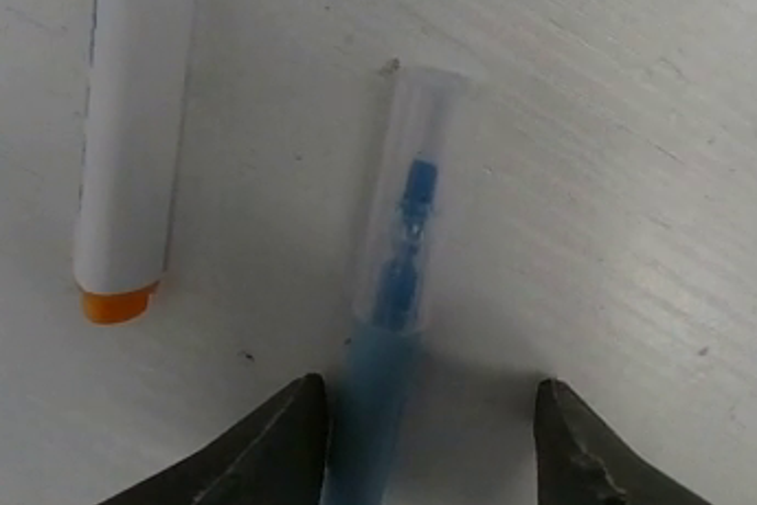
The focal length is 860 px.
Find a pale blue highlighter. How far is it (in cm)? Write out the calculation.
Position in the image: (393, 264)
Opposite edges: (345, 368), (412, 380)
Size in the image = sqrt((412 - 345)^2 + (380 - 368)^2) = 68 px
Actual size: about 1.1 cm
Depth = focal length * actual size / size in the image = 860 * 1.1 / 68 = 13.9 cm
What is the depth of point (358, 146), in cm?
12.9
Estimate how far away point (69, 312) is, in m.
0.142
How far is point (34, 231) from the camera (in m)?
0.135
